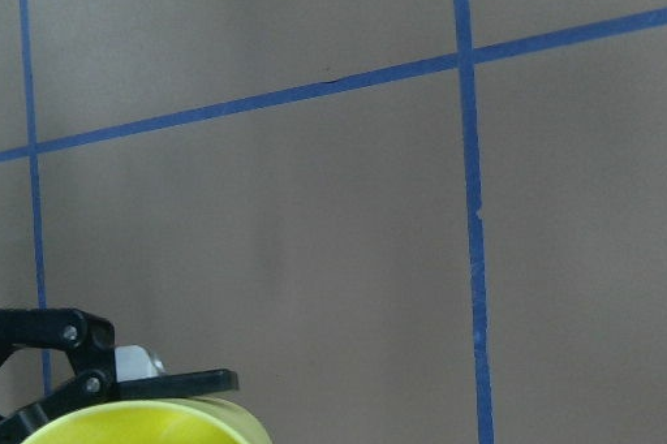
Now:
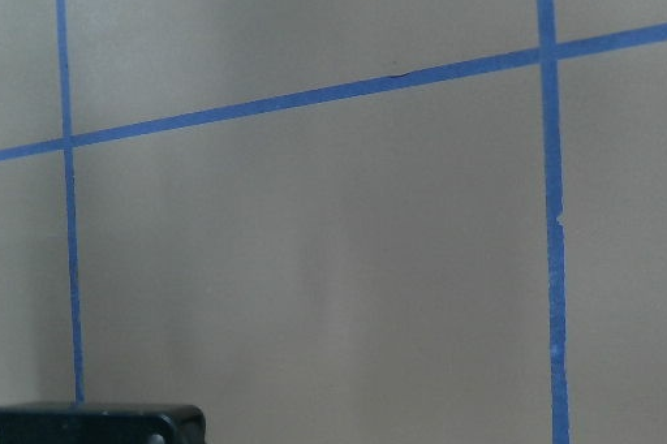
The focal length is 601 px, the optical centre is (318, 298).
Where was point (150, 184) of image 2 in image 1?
[108, 187]
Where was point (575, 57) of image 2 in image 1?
[489, 62]
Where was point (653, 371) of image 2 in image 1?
[566, 354]
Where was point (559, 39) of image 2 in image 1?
[475, 45]
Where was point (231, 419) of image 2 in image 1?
hidden
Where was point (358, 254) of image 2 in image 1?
[299, 250]
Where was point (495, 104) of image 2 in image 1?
[419, 107]
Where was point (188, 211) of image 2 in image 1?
[143, 213]
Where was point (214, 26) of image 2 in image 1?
[164, 37]
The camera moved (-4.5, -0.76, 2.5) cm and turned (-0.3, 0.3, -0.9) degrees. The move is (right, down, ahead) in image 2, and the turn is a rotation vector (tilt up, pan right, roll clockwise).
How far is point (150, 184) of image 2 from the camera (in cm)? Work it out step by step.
Same point in image 1: (108, 187)
Lens distortion: small
Corrected for the turn = (108, 187) rotated by (0.3, -0.3, 0.9) degrees = (106, 180)
Shift in x = 106 − 150 = -44 px
Pixels from centre = 106 − 318 = -212 px
Depth = (focal length × move right − pixels from centre × move ahead) ÷ shift = (601 × (-4.5) − (-212) × 2.5) ÷ (-44) = (-2704.5 − (-530)) ÷ (-44) = -2174.5 ÷ (-44) = 49.4 cm
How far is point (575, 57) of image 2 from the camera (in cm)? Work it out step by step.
Same point in image 1: (489, 62)
Lens distortion: small
Corrected for the turn = (489, 62) rotated by (0.3, -0.3, 0.9) degrees = (490, 61)
Shift in x = 490 − 575 = -85 px
Pixels from centre = 490 − 318 = 172 px
Depth = (focal length × move right − pixels from centre × move ahead) ÷ shift = (601 × (-4.5) − 172 × 2.5) ÷ (-85) = (-2704.5 − 430) ÷ (-85) = -3134.5 ÷ (-85) = 36.9 cm
